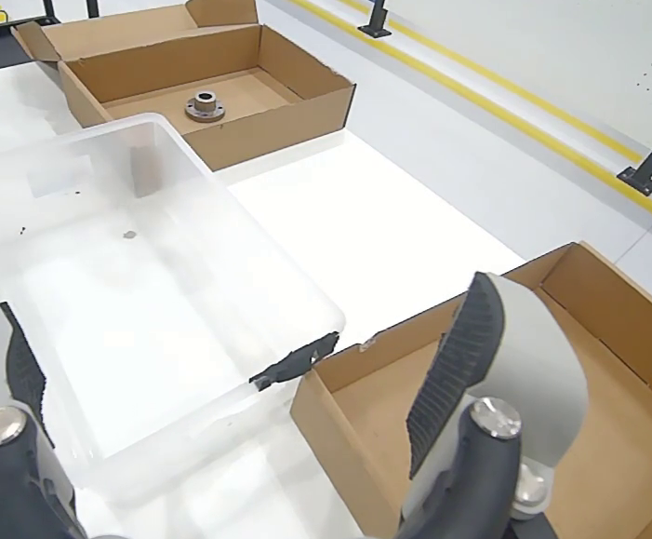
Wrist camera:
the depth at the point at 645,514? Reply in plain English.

Looks like 36.9 cm.

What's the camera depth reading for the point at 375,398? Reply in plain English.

37.6 cm, roughly.

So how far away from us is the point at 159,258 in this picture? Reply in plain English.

The depth is 42.4 cm.

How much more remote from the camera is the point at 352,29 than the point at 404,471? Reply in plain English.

About 205.5 cm.

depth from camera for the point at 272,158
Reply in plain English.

Roughly 56.9 cm from the viewpoint.

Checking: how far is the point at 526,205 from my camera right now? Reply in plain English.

Its depth is about 177.2 cm.

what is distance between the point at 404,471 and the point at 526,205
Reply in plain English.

That's roughly 162.4 cm.

